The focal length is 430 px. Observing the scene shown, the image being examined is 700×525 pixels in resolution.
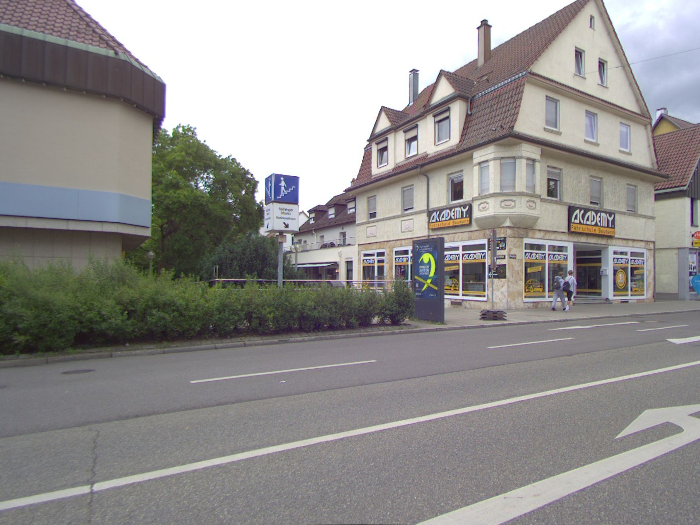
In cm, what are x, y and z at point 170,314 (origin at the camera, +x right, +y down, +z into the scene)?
(-373, 105, 909)

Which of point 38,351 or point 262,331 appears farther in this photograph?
point 262,331

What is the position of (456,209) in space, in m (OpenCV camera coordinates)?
(5.18, -2.45, 20.83)

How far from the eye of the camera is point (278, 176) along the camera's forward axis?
11.6 metres

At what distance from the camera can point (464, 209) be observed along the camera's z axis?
20.3 meters

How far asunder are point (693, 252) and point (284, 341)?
2998 cm

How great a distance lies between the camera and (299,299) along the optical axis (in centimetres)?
1064

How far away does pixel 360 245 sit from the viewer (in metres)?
29.0

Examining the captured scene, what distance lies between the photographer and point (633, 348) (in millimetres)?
8334

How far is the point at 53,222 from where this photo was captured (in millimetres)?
13204

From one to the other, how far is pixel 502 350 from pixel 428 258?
5.63m

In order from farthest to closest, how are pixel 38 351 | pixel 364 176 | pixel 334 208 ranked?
1. pixel 334 208
2. pixel 364 176
3. pixel 38 351

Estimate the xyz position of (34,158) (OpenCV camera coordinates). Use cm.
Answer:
(-930, -295, 1302)

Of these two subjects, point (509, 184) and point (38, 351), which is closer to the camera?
point (38, 351)

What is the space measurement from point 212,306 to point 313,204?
36.5 meters

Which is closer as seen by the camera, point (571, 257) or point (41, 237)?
point (41, 237)

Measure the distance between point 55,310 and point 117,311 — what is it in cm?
106

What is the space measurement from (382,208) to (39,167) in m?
17.7

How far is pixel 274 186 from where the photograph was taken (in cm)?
1154

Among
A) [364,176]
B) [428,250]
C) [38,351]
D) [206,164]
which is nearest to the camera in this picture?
[38,351]

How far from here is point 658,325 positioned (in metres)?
12.2

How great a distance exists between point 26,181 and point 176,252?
63.7 feet

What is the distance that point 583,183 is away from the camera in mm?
21452
